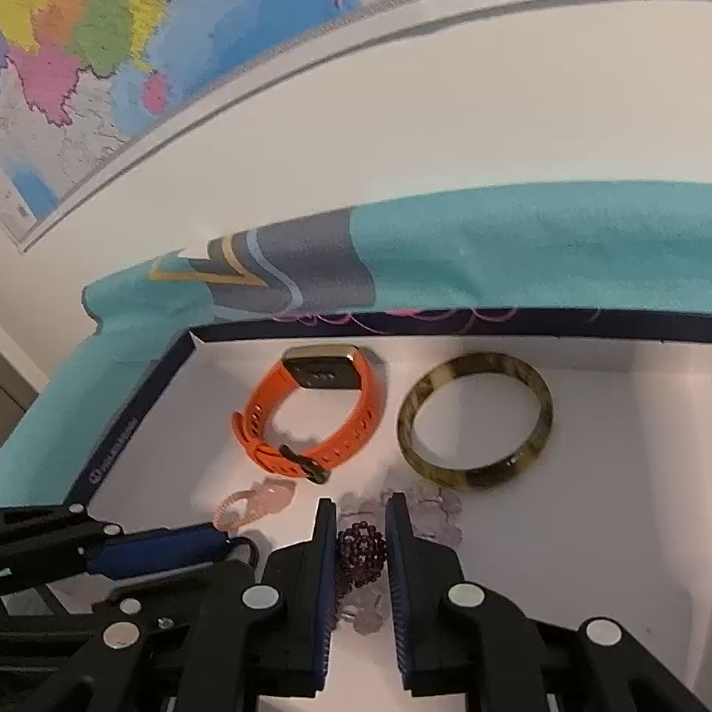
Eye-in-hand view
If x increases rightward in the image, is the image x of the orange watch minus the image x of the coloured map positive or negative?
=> positive
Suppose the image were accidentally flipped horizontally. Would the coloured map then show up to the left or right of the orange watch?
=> right
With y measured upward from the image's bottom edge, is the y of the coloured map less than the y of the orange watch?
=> no
